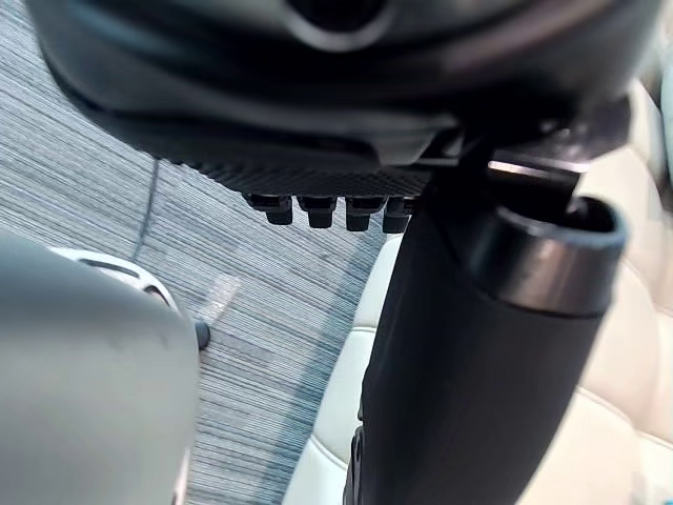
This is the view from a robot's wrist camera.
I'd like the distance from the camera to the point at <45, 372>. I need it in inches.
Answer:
The distance between the lens and the point at <45, 372> is 5.1 in.
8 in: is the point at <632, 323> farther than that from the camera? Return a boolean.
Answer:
True
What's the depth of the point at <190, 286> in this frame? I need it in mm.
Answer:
The camera is separated from the point at <190, 286> by 520 mm.
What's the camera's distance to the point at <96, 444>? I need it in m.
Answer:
From where the picture was taken, the point at <96, 444> is about 0.153 m away.
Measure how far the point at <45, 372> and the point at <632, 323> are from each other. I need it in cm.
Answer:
The distance separating the point at <45, 372> and the point at <632, 323> is roughly 55.3 cm.
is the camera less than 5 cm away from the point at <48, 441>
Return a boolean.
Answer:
False
